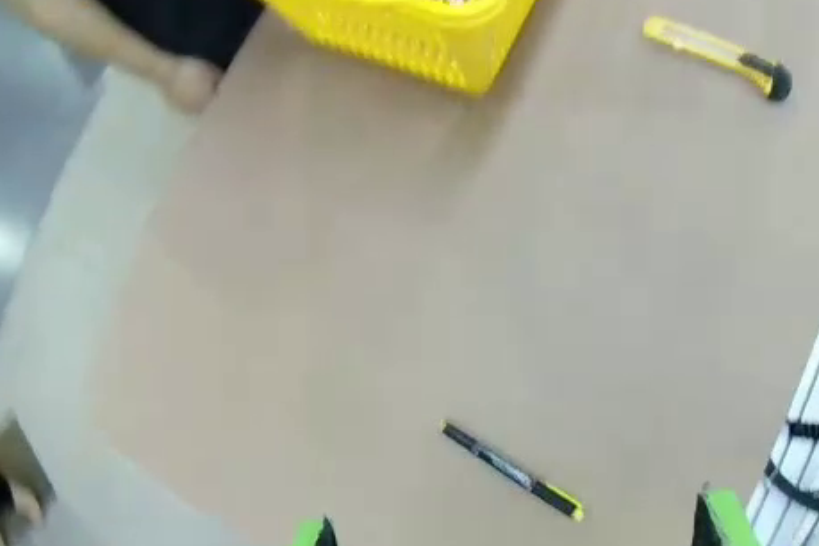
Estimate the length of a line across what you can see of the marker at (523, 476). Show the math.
True span: about 13.2 cm
Opposite edges: (444, 427), (583, 514)
Apparent span = sqrt((583 - 444)^2 + (514 - 427)^2) = 164 px
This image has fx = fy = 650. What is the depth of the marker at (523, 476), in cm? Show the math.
Depth = focal length * true span / apparent span = 650 * 13.2 / 164 = 52.3 cm
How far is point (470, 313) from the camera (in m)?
0.527
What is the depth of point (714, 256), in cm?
51.2
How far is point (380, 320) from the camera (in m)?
0.534
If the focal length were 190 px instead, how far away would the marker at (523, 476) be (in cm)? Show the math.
Depth = focal length * true span / apparent span = 190 * 13.2 / 164 = 15.3 cm
